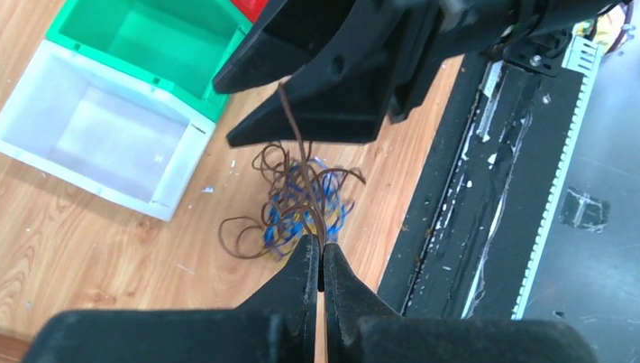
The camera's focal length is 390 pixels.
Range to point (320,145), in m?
Roughly 0.471m.
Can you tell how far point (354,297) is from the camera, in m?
Roughly 0.089m from the viewpoint.
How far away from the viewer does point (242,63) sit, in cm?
Somewhere near 20.5cm.
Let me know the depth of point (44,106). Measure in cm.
I'd estimate 41.8cm.
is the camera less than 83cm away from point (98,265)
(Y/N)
Y.
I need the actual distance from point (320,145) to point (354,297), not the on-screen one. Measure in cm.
Somewhere around 38.8cm.
